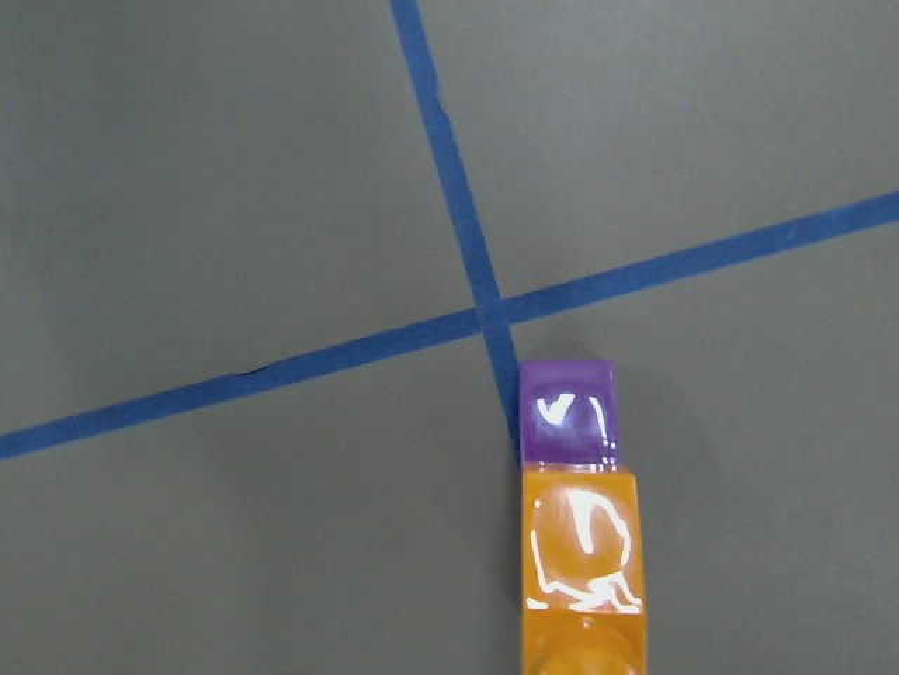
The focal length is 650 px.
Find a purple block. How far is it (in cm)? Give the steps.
Location: (569, 411)
Edges: (520, 413), (615, 413)
Size in pixels = 615 − 520 = 95 px
True size ≈ 3.0 cm
Depth = focal length × true size / size in pixels = 650 × 3.0 / 95 = 20.5 cm
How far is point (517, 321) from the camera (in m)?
0.241
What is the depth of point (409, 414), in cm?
24.5
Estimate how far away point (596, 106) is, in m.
0.240
